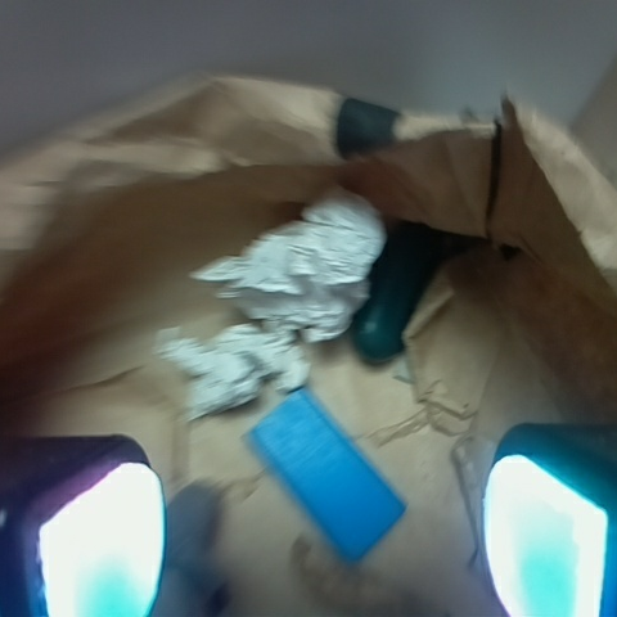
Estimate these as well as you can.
**How much distance separates the camera from the blue block at [321, 468]?
(A) 507 millimeters
(B) 162 millimeters
(C) 898 millimeters
(D) 286 millimeters**
B

**What width must the gripper clear to close on the blue block at [321, 468]?
(A) 30 millimeters
(B) 15 millimeters**
A

**What's the span of the blue block at [321, 468] along its longest direction?
(A) 122 millimeters
(B) 474 millimeters
(C) 62 millimeters
(D) 240 millimeters**
C

